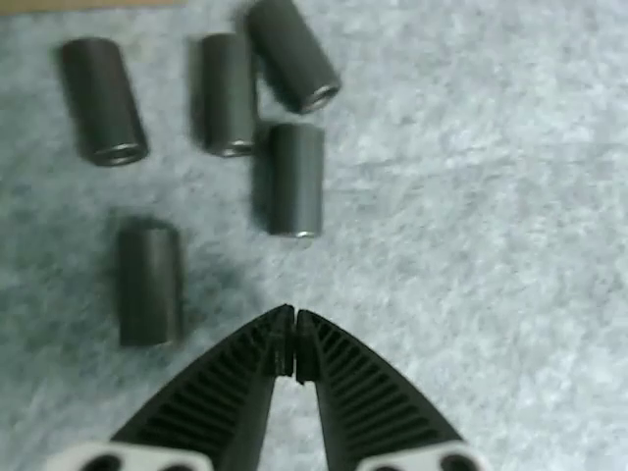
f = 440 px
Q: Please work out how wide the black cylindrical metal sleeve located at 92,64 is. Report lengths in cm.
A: 1.7cm
